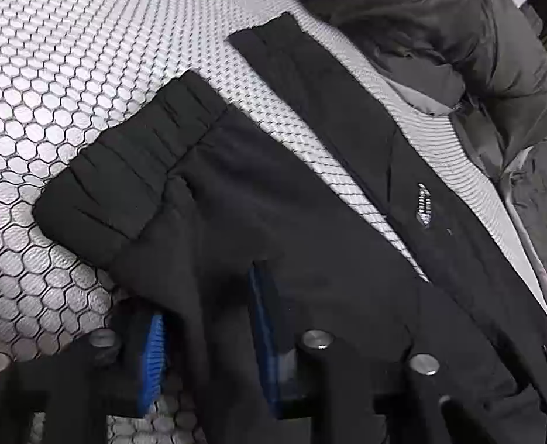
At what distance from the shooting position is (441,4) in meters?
0.512

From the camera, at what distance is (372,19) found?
48.8cm

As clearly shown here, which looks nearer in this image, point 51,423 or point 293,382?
point 51,423

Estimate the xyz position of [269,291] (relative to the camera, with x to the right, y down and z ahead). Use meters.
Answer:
(-0.001, 0.020, 0.104)

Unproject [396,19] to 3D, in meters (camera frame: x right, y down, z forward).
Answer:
(0.214, -0.318, 0.491)

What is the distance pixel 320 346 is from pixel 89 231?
0.087 metres

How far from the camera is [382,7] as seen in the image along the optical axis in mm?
473

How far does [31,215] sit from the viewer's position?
0.365 ft

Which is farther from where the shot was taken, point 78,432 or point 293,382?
point 293,382

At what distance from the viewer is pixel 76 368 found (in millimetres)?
63

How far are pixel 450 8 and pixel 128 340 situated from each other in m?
0.716

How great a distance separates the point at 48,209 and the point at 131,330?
0.063 meters

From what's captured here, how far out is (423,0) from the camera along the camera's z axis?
0.492 m

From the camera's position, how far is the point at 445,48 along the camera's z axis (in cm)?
56.2

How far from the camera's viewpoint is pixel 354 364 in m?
0.077

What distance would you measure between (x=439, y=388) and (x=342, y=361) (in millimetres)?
24

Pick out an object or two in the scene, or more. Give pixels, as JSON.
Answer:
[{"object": "elastic waistband", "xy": [126, 172]}]
